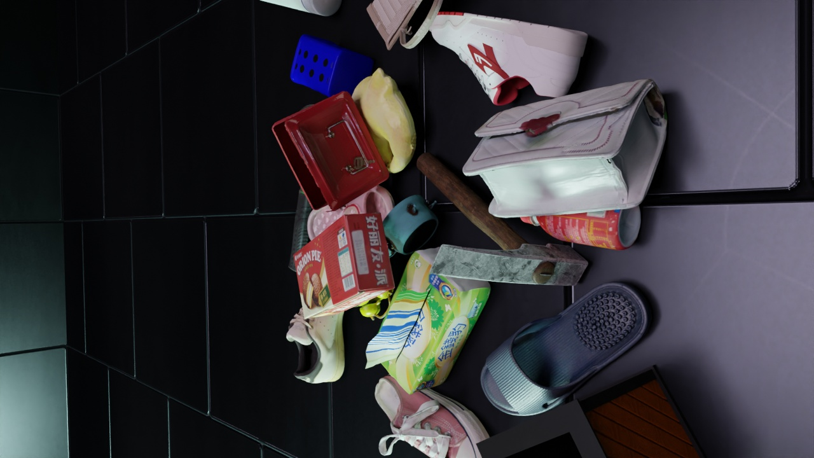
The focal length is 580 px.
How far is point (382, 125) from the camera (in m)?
0.887
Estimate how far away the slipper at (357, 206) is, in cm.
99.3
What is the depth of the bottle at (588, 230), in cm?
68.8
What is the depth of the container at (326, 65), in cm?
99.4
